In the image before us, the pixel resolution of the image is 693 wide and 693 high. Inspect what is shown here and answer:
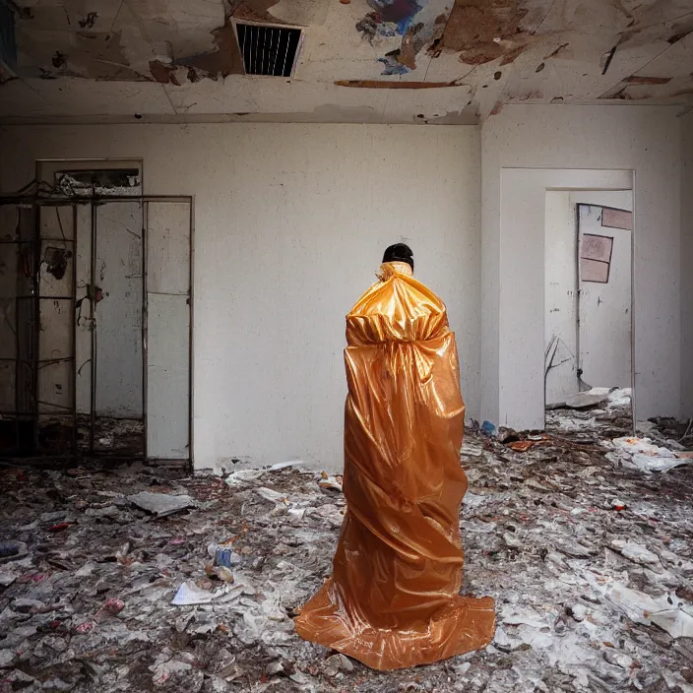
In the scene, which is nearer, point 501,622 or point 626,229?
point 501,622

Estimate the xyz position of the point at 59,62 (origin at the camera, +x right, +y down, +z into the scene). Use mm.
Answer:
(-2043, -2022, 3529)

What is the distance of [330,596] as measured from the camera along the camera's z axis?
2.16 meters

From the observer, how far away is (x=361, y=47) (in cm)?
336

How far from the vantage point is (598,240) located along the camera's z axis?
5.55 metres

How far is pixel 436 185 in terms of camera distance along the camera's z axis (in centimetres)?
452

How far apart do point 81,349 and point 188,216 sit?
1.57m

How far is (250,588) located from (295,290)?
8.88 feet

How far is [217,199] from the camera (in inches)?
177

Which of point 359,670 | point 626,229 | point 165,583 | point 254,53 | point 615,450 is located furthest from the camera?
point 626,229

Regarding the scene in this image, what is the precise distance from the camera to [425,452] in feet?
6.04

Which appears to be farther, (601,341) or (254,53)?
(601,341)

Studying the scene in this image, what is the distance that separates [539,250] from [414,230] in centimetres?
115

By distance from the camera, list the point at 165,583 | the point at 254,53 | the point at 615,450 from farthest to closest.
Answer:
1. the point at 615,450
2. the point at 254,53
3. the point at 165,583

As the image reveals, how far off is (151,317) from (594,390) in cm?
486

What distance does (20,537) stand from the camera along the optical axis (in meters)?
3.09

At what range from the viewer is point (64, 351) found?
179 inches

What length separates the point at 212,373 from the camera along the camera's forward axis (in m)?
4.55

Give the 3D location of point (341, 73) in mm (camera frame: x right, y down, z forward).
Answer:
(-40, -2035, 3691)

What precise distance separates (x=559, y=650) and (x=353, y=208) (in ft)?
12.0

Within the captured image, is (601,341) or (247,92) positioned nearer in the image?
(247,92)

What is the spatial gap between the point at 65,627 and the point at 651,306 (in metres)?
5.02

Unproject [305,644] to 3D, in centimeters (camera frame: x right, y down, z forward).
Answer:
(-17, 121, 201)
